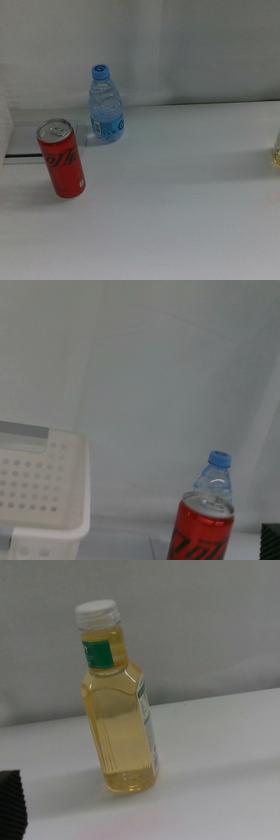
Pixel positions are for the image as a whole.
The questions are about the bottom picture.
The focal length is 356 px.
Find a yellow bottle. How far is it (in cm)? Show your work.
Location: (118, 714)
Edges: (92, 601), (137, 791)
Apparent size = sqrt((137 - 92)^2 + (791 - 601)^2) = 195 px
Physical size: about 20.6 cm
Depth = focal length * physical size / apparent size = 356 * 20.6 / 195 = 37.6 cm
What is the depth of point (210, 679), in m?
0.60
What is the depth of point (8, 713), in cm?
59.3
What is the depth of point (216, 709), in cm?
54.5
